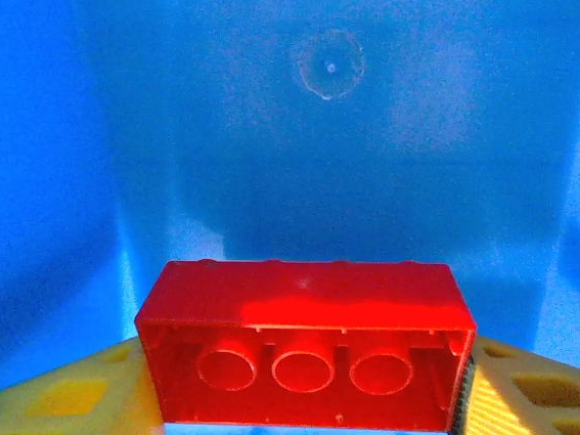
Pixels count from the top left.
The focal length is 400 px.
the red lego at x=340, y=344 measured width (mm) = 35
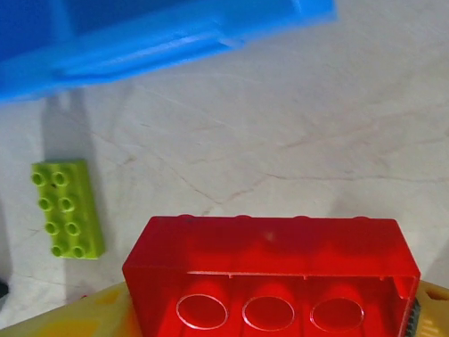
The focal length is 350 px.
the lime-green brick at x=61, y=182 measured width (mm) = 32
